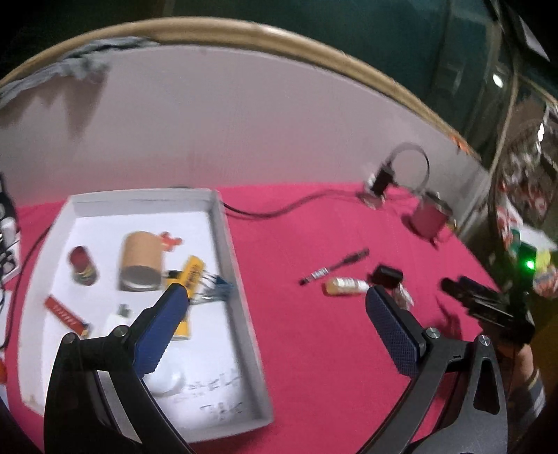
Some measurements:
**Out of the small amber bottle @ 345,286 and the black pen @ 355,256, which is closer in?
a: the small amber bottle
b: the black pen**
a

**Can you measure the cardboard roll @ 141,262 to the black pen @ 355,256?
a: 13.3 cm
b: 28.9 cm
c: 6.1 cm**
b

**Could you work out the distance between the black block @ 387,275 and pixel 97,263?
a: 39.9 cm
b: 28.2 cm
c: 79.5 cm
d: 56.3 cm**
a

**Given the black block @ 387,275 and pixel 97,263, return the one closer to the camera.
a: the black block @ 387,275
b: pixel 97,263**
b

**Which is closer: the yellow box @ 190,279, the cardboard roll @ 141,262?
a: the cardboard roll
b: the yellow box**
a

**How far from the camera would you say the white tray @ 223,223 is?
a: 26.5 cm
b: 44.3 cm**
a

